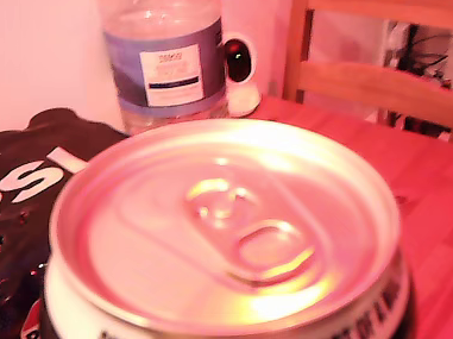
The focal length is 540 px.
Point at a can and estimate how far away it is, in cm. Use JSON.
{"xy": [228, 316], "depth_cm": 6.9}
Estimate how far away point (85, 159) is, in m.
0.54
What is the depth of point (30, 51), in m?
0.64
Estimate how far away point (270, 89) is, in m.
1.06
